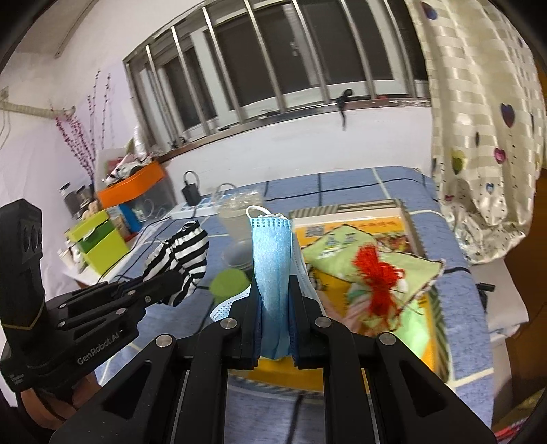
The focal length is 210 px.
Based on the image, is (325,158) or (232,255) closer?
(232,255)

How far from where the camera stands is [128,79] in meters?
0.553

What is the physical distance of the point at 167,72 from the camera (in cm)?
66.0

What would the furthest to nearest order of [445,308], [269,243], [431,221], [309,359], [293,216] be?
[293,216], [431,221], [445,308], [269,243], [309,359]

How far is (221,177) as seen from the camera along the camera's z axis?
2.430ft

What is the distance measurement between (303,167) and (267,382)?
592 millimetres

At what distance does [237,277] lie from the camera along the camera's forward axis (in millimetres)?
269

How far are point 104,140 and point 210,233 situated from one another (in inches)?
32.56

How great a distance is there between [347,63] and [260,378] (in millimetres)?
797

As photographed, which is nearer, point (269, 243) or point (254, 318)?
point (254, 318)

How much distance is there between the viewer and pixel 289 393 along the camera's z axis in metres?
0.167

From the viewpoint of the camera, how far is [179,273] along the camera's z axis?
0.510ft

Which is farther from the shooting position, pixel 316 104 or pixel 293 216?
pixel 316 104

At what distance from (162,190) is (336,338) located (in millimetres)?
875

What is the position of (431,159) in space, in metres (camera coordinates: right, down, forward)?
(0.507, -0.221, 0.498)

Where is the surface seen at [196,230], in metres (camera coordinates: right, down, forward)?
(-0.062, 0.001, 0.165)

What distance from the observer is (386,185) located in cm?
46.0

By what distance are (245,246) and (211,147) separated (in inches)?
19.90

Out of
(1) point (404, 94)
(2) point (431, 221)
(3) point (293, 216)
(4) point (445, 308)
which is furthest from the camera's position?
(1) point (404, 94)

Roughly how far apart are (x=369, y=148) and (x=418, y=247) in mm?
413

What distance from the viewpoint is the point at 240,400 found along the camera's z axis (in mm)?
171

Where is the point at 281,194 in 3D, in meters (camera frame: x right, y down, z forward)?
(0.027, -0.097, 0.583)

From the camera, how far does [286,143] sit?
615 mm
